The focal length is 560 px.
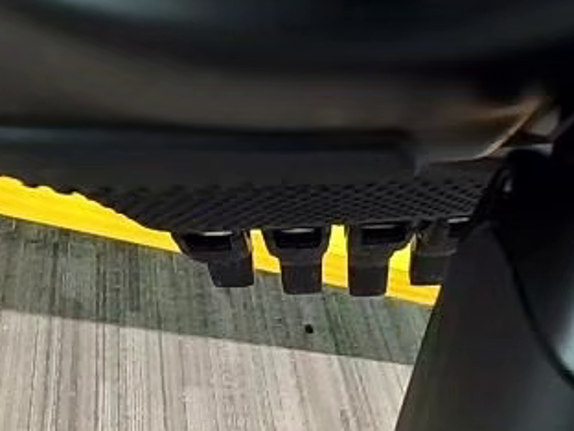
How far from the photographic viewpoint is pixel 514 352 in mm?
61

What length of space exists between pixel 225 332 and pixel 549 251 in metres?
0.609

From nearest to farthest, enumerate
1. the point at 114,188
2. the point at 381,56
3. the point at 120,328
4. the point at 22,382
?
the point at 381,56 → the point at 114,188 → the point at 22,382 → the point at 120,328

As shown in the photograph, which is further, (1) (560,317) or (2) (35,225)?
(2) (35,225)

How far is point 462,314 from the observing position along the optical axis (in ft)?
0.233

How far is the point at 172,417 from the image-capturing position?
0.552 m

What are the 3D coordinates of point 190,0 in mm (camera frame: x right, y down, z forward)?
(-9, -19, 54)

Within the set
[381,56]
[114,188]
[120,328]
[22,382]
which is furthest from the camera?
[120,328]

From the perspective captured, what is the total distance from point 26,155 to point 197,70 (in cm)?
2.7

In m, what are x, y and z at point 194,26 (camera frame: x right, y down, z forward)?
(-0.009, -0.017, 0.055)

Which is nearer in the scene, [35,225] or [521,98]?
[521,98]

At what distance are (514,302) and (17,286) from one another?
1.970 feet

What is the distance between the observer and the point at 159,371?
0.580 m

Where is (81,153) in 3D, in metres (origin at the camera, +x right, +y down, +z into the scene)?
(-0.025, -0.007, 0.072)

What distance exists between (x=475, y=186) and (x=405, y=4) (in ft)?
0.124

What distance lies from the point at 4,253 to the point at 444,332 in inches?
24.10

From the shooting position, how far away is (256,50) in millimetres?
56

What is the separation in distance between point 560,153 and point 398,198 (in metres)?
0.026

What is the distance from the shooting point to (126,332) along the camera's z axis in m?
0.594

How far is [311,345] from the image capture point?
0.684 meters

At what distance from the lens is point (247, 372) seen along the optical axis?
620mm

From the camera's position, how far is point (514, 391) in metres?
0.060

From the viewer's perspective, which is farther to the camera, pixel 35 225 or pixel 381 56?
pixel 35 225
